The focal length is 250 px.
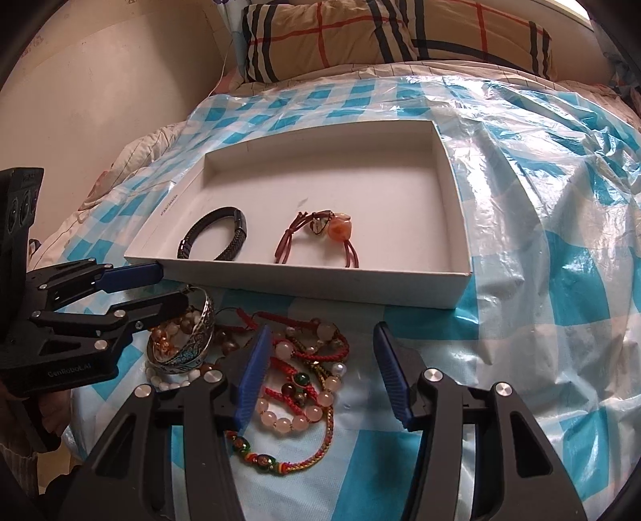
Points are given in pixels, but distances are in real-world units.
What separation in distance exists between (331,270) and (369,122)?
180 millimetres

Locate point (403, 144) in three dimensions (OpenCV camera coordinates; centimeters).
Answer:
(8.3, -12.7, 22.0)

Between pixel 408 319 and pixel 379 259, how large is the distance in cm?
4.6

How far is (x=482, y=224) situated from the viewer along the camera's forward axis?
0.476 feet

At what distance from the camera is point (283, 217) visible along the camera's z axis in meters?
0.208

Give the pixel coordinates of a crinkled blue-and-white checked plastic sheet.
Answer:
(561, 249)

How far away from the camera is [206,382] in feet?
0.228

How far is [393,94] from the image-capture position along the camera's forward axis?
39.0cm

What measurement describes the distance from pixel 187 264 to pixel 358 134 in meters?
0.204

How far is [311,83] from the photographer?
1.975ft

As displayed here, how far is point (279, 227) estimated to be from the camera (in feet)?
0.660

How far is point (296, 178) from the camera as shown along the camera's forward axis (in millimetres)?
242

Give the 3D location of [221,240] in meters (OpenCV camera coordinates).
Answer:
(-0.092, -0.026, 0.212)

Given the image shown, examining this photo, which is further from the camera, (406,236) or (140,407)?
(406,236)

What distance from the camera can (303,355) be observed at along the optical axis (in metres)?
0.125

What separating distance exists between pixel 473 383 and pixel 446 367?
18mm

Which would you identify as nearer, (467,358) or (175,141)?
(467,358)

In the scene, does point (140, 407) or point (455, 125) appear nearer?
point (140, 407)
